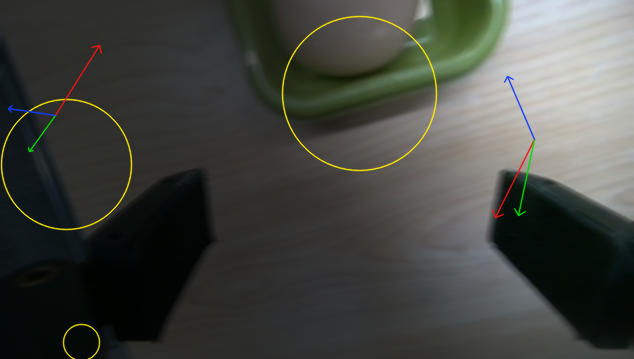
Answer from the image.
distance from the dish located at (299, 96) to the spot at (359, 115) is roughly 40 millimeters
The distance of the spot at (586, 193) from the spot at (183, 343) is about 219 millimeters.
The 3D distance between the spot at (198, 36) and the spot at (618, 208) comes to 210 millimeters.
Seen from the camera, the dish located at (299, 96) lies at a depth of 121 millimeters.
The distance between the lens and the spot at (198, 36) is 151 millimeters.
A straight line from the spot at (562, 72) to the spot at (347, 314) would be 151 millimeters long.
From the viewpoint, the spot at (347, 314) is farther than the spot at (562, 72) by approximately 28 millimeters.
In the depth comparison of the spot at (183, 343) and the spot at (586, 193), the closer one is the spot at (586, 193).
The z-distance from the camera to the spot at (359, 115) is 151 millimeters.
